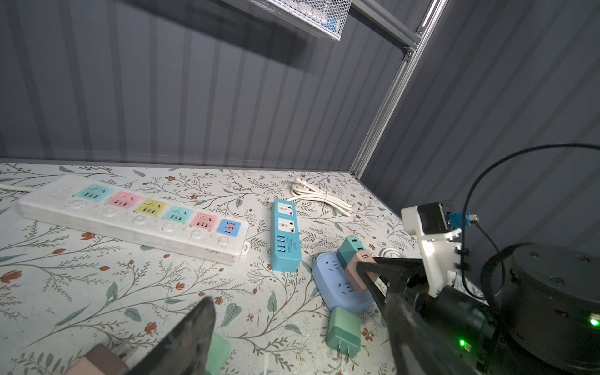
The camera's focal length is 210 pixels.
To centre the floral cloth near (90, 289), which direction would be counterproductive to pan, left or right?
right
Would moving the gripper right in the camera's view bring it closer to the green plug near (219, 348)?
no
